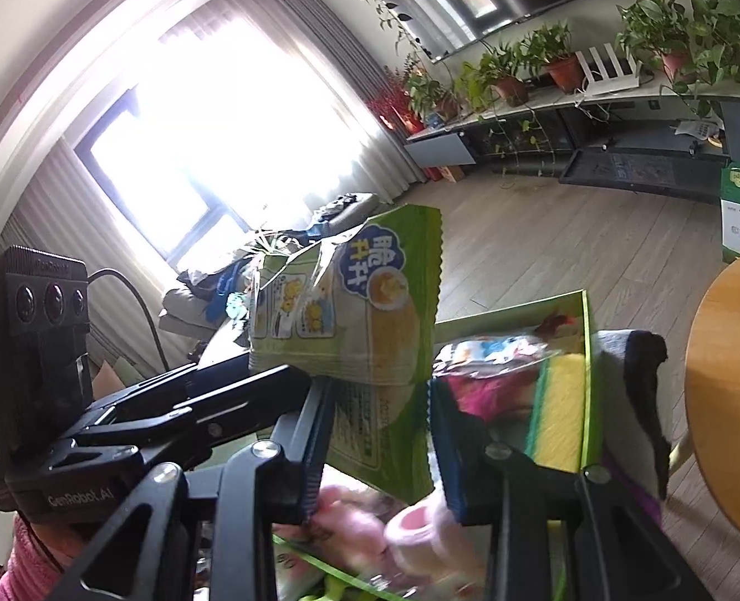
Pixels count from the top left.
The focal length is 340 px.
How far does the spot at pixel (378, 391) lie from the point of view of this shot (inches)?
4.2
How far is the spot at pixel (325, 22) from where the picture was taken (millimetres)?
1959
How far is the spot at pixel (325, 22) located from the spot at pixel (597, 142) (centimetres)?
217.6
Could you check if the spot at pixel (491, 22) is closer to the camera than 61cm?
no
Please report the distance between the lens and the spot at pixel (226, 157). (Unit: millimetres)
2264
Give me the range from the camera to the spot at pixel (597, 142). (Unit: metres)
1.018
